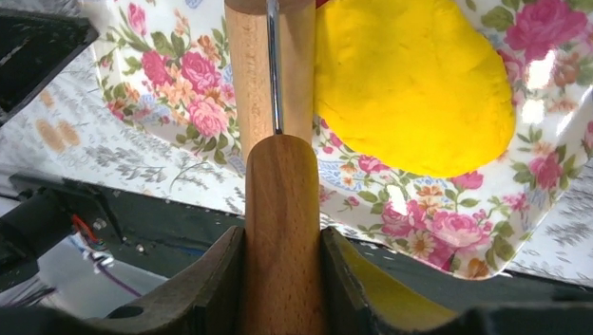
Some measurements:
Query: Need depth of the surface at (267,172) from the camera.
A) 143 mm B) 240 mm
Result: A
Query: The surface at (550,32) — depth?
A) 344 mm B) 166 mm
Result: B
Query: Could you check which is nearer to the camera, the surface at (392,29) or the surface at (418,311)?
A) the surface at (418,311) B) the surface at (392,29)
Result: A
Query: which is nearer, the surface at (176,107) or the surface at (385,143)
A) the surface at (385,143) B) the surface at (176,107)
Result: A
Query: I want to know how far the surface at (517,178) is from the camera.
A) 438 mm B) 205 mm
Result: B
